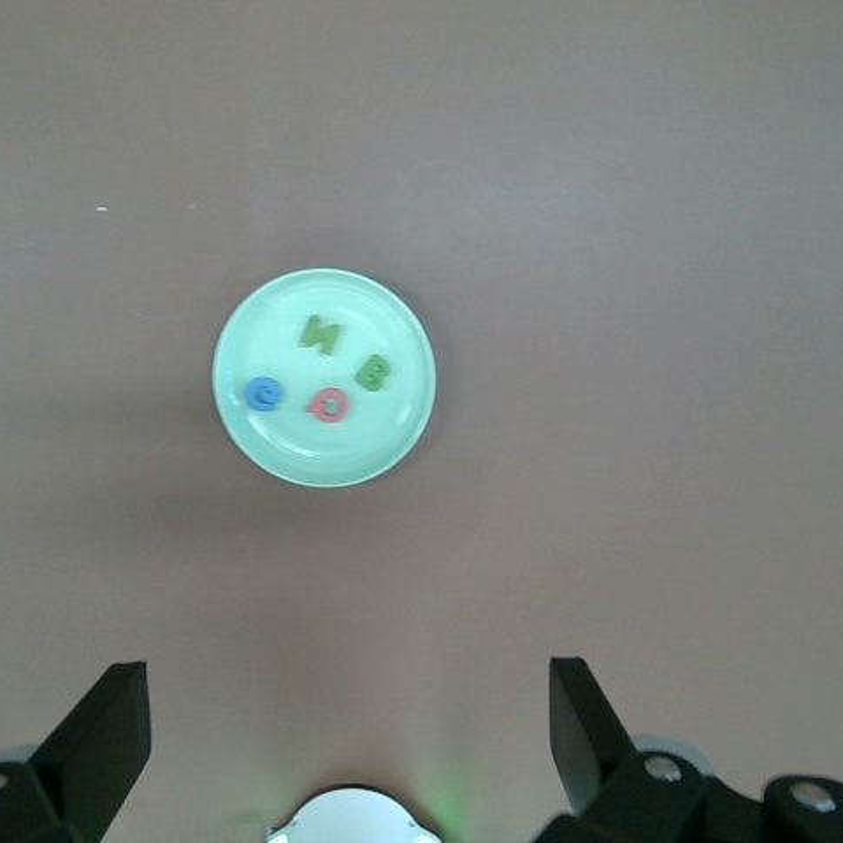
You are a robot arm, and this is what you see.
- is the green plate over 5 inches wide
- yes
